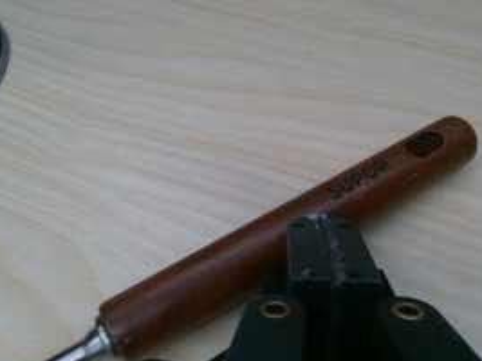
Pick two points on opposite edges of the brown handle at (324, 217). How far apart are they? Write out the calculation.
Real size ≈ 12.1 cm
Edges: (110, 335), (476, 135)
Apparent size = √((476 - 110)² + (335 - 135)²) = 417 px
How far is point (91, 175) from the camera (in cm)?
13.9
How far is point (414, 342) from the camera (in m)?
0.061
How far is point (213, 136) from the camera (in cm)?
14.8
